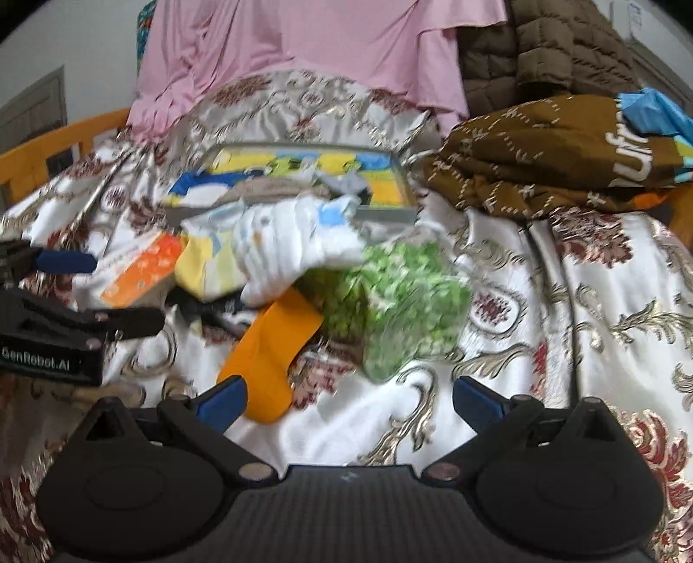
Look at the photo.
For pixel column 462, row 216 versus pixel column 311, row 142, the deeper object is pixel column 311, row 142.
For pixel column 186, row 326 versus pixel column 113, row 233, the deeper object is pixel column 113, row 233.
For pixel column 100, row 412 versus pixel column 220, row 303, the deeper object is pixel column 220, row 303.
